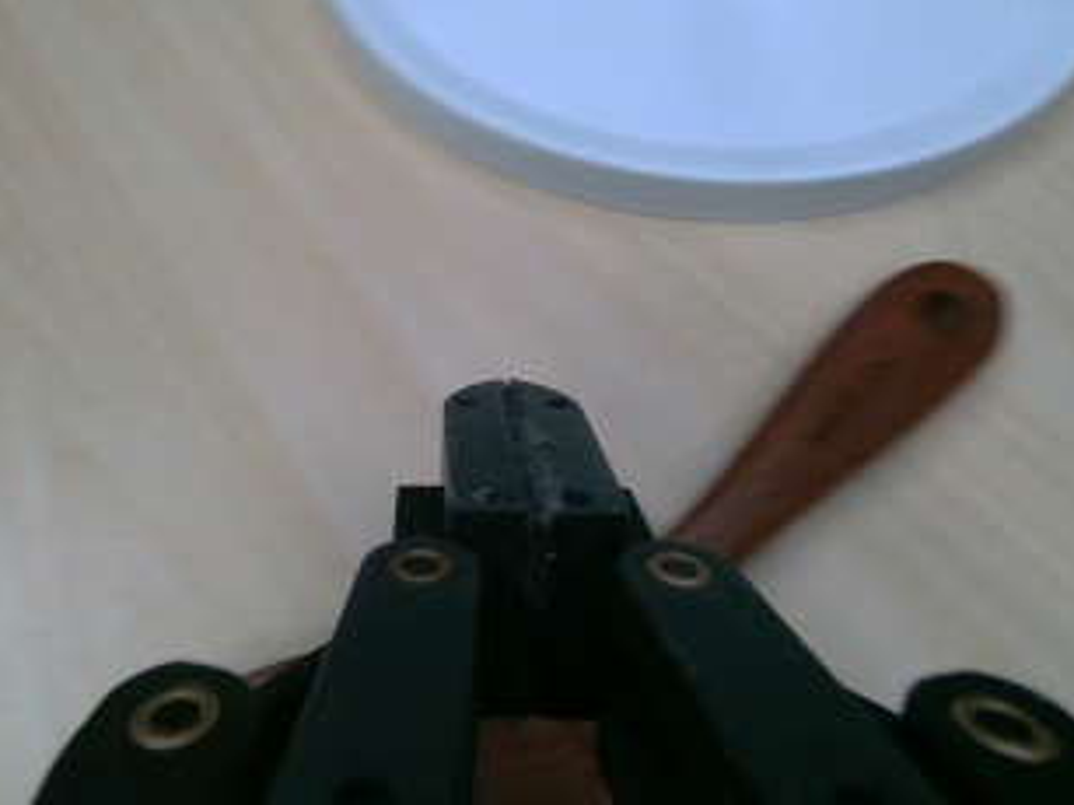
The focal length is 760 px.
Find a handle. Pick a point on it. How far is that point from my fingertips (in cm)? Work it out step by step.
Where the fingertips would meet: at (489, 428), depth ≈ 11.2 cm
Handle: at (911, 341), depth ≈ 14.5 cm
Forward = object depth - fingertip depth = 14.5 - 11.2 = 3.3 cm
Right of the fingertips ≈ 8.4 cm
Down from the fingertips ≈ -1.5 cm
Straight-line distance = √(forward² + right² + down²) = √(3.3² + 8.4² + (-1.5)²) = 9.1 cm
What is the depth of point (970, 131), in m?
0.168
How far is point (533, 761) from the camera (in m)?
0.092
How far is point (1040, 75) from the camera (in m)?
0.174
